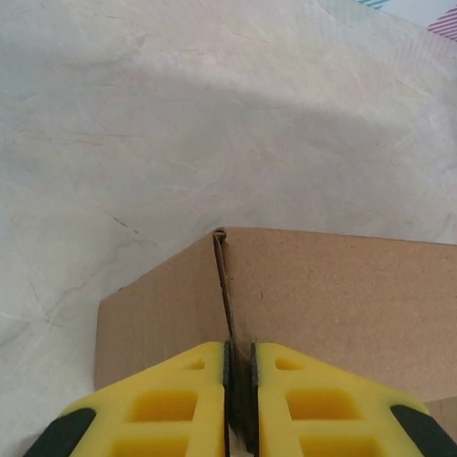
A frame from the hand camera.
(1) Relative to where the hand is now, is the plain brown cardboard paper box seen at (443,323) left or right?
Solution: right
(2) Advance the TCP 6.6 centimeters along its approach direction: would it remain short of the plain brown cardboard paper box? Answer yes or no.
Solution: no
